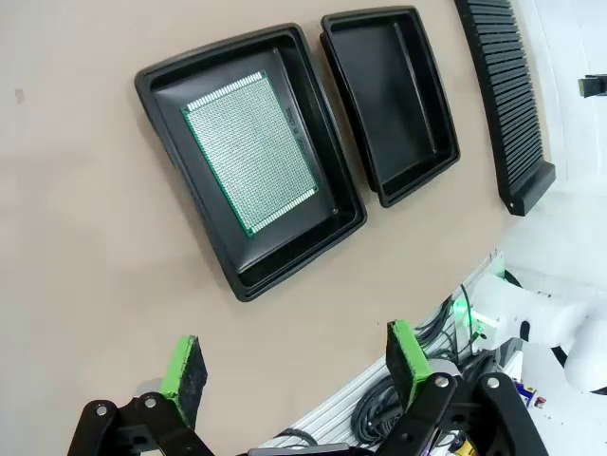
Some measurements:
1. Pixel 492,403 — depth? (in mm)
About 82 millimeters
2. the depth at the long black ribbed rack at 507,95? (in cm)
About 44.1 centimeters
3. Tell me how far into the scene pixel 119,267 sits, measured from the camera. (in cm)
About 23.3 centimeters
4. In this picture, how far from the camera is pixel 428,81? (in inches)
About 13.4 inches
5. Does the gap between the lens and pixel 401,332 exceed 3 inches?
Yes
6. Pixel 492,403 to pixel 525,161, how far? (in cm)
About 55.4 centimeters
